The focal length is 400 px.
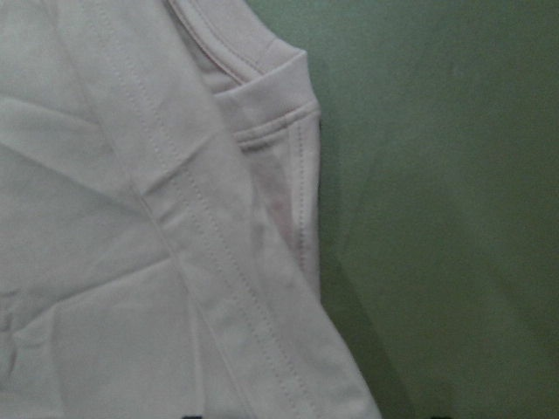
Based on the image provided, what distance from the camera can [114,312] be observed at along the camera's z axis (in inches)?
5.89

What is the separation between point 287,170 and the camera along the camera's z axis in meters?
0.152

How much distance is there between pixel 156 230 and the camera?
0.151m

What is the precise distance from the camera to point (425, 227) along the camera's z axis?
0.150 m

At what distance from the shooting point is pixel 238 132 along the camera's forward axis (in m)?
0.156

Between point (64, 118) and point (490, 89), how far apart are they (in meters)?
0.162

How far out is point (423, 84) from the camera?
15.3 centimetres

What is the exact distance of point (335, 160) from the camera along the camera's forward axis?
15.3 centimetres

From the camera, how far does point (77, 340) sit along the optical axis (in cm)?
15.0

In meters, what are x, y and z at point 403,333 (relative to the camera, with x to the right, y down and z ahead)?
(0.045, 0.046, 0.148)

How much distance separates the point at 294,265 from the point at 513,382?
90mm

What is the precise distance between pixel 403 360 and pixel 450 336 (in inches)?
0.76

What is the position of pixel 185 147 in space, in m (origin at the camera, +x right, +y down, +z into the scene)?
(-0.036, -0.023, 0.153)

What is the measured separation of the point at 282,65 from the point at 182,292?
0.093 meters

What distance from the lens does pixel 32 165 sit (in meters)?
0.153

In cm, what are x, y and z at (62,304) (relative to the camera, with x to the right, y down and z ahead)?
(-8.1, 3.6, 15.0)

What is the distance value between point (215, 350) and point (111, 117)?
9.6 cm

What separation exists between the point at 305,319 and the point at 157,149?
8.4 cm
